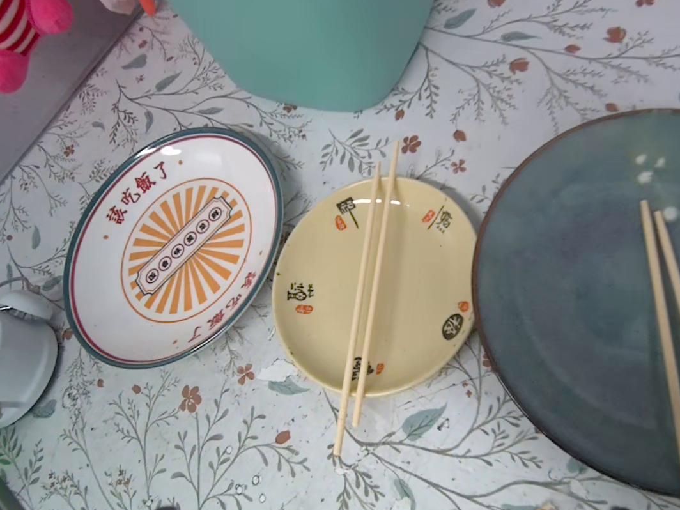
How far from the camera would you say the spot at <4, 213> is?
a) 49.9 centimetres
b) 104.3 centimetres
a

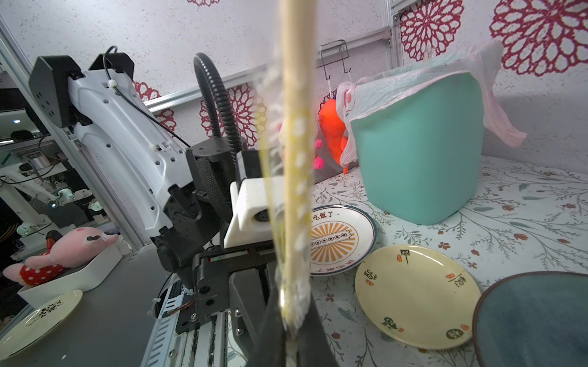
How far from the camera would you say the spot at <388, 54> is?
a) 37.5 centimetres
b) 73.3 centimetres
b

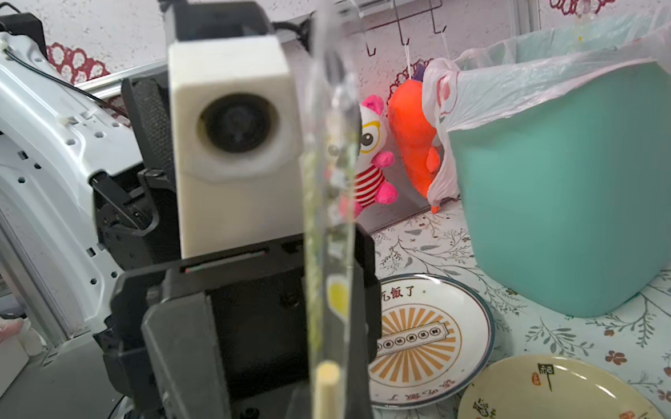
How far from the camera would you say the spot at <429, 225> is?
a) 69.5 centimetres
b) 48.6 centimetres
a

